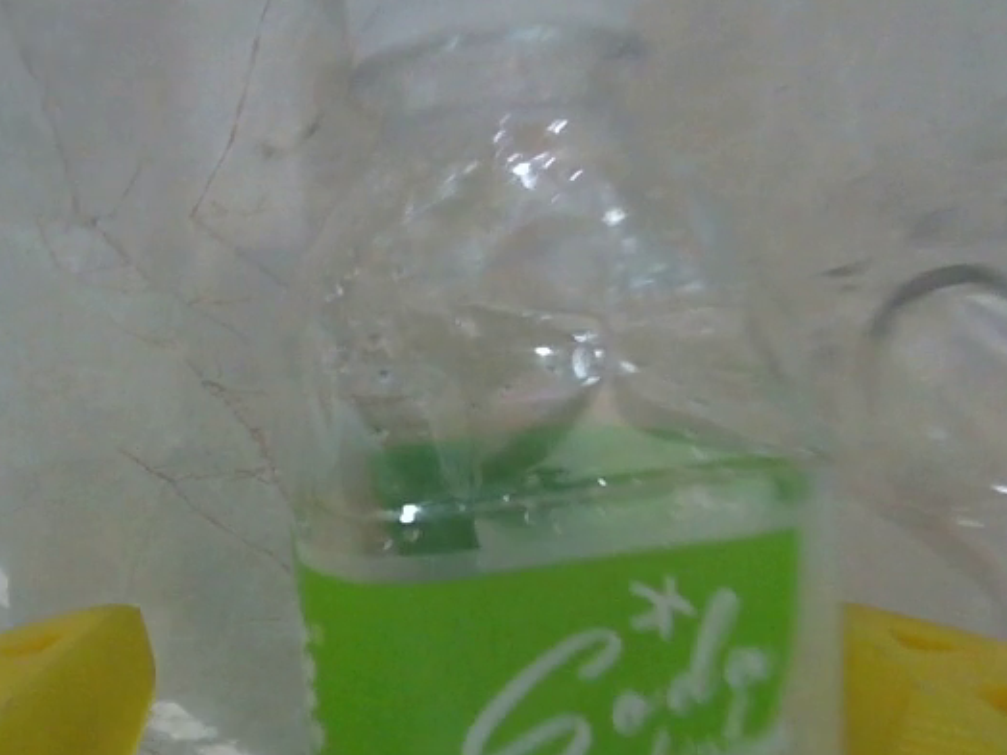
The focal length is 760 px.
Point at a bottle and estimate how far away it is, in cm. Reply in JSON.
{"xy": [565, 554], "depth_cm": 6.1}
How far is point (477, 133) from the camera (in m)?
0.12
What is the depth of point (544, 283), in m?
0.12
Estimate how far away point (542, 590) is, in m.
0.06
